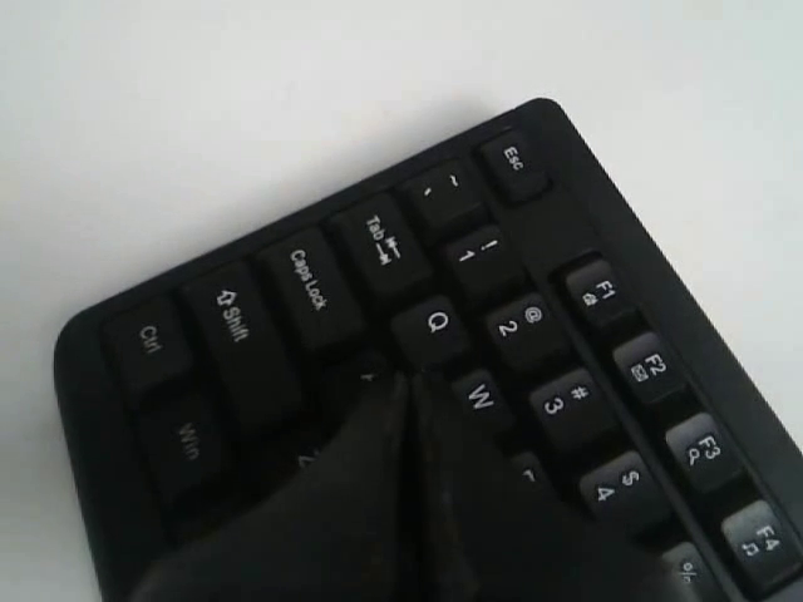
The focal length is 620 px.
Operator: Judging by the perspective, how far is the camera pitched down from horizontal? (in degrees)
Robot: 73°
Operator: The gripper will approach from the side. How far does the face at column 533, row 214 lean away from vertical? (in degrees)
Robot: 89°
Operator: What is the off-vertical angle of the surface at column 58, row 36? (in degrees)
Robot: 90°
